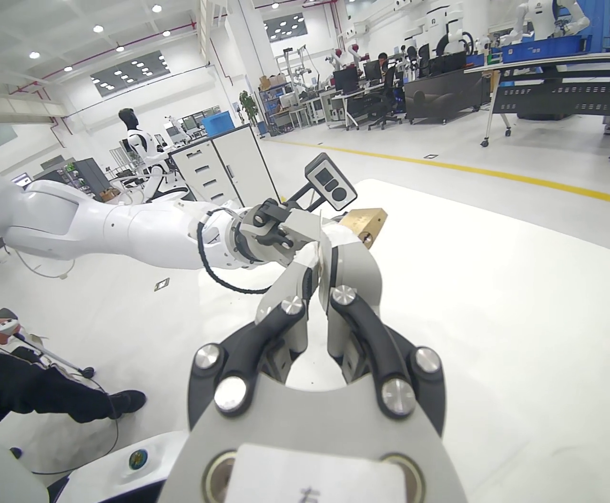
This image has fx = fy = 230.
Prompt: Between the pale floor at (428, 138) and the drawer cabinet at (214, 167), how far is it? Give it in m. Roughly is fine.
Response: around 2.8m

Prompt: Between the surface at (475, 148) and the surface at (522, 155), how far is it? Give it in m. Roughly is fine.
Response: around 0.5m

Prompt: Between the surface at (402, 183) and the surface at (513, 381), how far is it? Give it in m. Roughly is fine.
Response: around 2.2m

